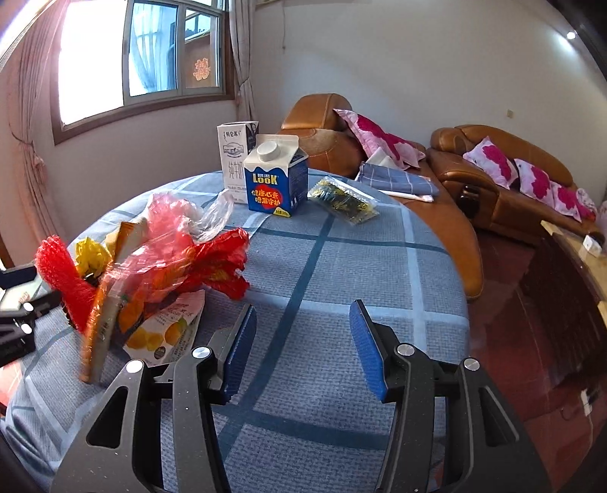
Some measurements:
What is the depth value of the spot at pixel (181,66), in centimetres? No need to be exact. 133
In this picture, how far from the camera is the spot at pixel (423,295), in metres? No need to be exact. 0.19
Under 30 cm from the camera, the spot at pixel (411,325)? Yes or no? yes
